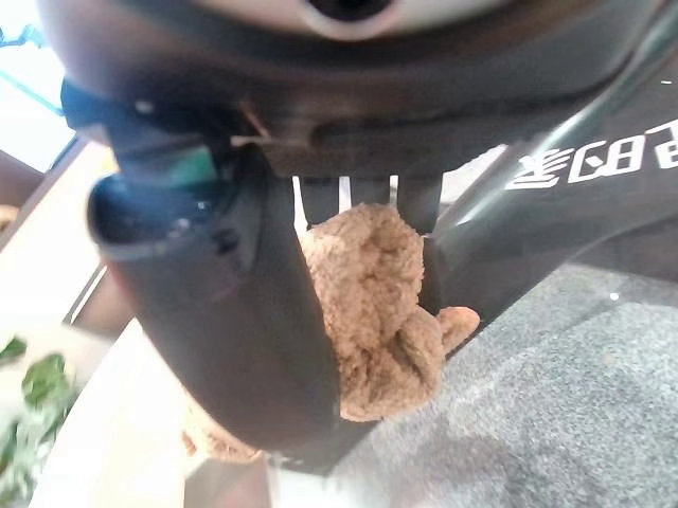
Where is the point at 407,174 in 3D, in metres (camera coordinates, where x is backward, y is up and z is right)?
(-0.071, 0.020, 0.015)

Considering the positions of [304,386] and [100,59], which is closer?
[100,59]

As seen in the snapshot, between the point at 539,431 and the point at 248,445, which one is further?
the point at 539,431

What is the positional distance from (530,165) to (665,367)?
1.440 feet

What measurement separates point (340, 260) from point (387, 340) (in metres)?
0.027

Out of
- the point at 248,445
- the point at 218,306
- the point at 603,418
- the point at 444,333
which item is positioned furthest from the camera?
the point at 603,418

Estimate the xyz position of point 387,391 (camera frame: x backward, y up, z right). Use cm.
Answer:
(-8.8, -3.5, 1.3)

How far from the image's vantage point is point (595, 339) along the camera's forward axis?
0.473 m

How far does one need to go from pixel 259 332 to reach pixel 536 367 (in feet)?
1.796

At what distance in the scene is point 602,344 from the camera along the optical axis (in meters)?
0.465

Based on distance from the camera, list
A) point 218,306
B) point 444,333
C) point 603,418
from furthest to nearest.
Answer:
1. point 603,418
2. point 444,333
3. point 218,306

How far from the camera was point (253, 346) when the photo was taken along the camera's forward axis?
0.223 ft

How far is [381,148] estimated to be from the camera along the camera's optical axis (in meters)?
0.061

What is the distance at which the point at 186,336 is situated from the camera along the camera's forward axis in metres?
0.064

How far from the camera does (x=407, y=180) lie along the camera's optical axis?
3.78 inches

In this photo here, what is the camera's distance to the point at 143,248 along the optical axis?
0.053m

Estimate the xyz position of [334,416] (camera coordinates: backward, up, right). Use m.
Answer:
(-0.088, -0.042, -0.001)

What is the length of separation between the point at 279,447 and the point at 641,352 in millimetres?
562

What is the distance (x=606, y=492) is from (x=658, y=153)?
43.9 cm

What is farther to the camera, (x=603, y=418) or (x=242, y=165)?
(x=603, y=418)

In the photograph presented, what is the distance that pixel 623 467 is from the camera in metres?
0.382

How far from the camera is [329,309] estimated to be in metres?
0.085
